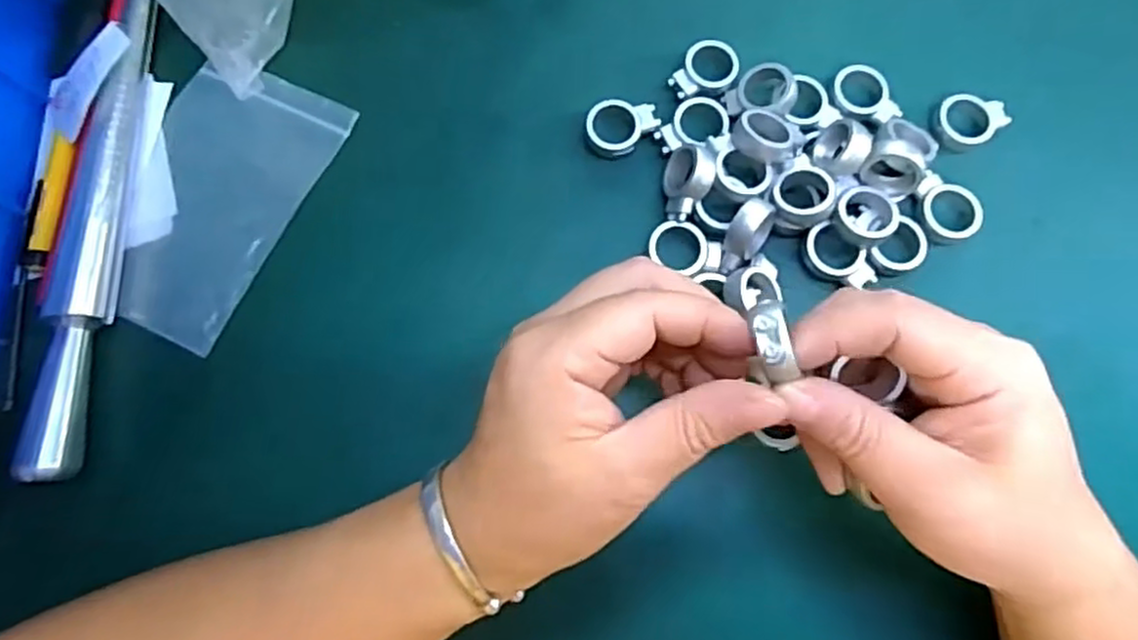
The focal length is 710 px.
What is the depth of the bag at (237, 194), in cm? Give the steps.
Edges: (286, 80), (129, 322)
Actual span ~ 12.8 cm
Span in pixels = sqrt((286 - 129)**2 + (322 - 80)**2) = 288 px
Distance from the camera = focal length * actual span / span in pixels = 710 * 12.8 / 288 = 31.6 cm
